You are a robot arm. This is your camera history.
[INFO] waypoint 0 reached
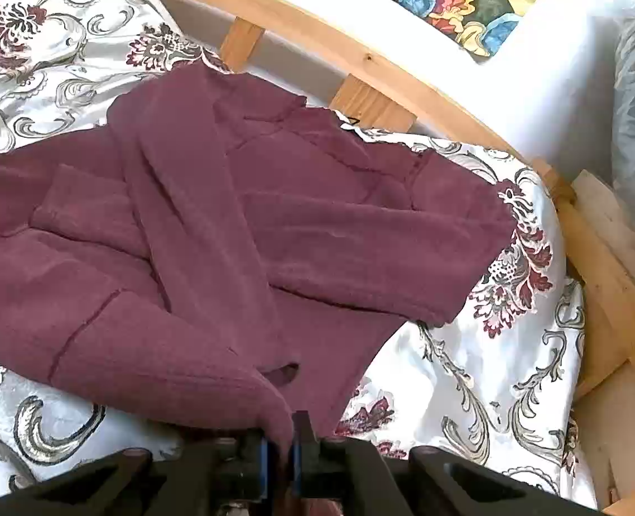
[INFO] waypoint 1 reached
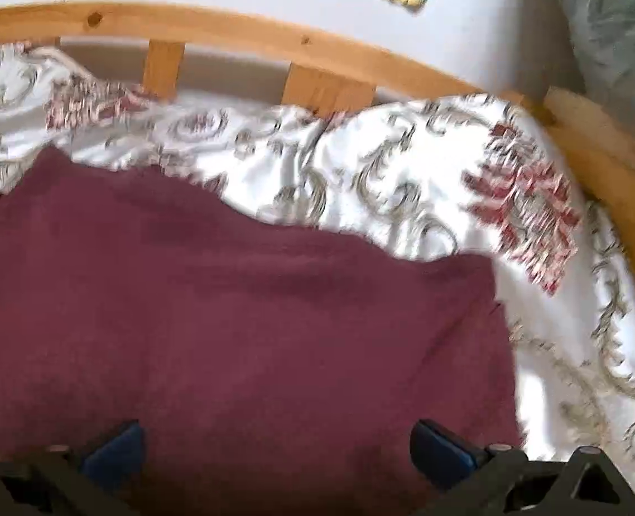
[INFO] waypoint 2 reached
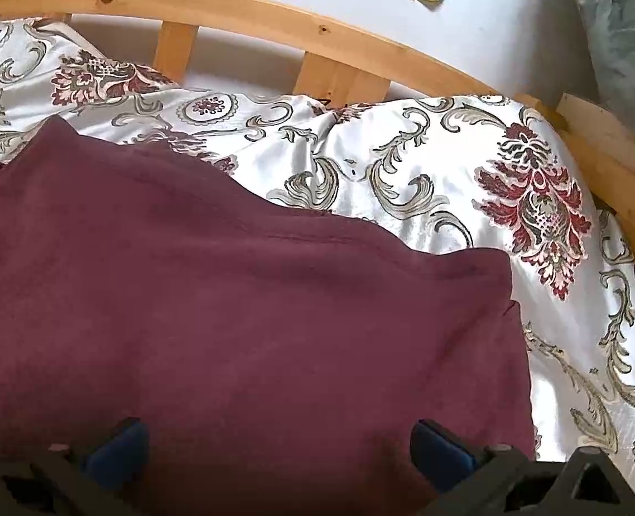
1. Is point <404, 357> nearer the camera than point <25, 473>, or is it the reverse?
It's point <25, 473>.
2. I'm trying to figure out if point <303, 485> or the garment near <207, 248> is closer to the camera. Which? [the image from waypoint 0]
point <303, 485>
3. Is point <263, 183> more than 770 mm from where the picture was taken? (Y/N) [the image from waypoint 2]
N
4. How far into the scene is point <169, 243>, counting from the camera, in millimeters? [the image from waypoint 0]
I'd estimate 290 mm.
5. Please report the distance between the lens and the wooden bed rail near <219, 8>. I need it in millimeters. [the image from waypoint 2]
Depth: 448 mm.
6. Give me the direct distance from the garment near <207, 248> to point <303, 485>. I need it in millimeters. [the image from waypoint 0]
Close to 226 mm.
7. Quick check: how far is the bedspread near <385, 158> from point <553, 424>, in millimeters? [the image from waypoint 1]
Estimated: 293 mm.
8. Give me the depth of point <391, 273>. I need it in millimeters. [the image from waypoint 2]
Estimated at 275 mm.
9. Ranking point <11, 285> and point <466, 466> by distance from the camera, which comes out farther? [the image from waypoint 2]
Point <11, 285>, I'd say.
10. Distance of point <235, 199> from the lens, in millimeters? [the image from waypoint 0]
That's 343 mm.
